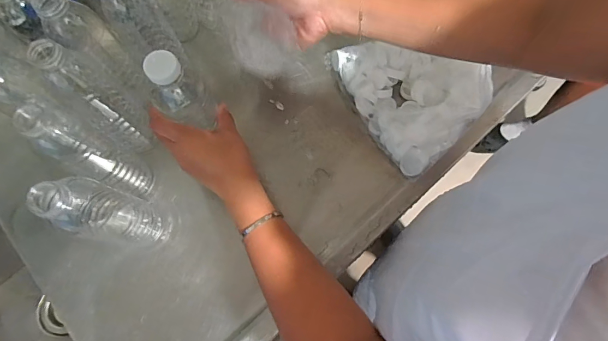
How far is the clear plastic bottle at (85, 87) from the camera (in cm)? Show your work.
Edge pixels: (33, 41), (154, 143)
Actual size ~ 19.3 cm
Size in the image = sqrt((154 - 33)**2 + (143 - 41)**2) = 158 px
Focal length ~ 360 px
Distance from the camera = focal length * actual size / size in the image = 360 * 19.3 / 158 = 44.0 cm
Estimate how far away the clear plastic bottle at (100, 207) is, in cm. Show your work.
Edge pixels: (30, 187), (169, 238)
Actual size ~ 16.4 cm
Size in the image = sqrt((169 - 30)**2 + (238 - 187)**2) = 148 px
Distance from the camera = focal length * actual size / size in the image = 360 * 16.4 / 148 = 39.9 cm
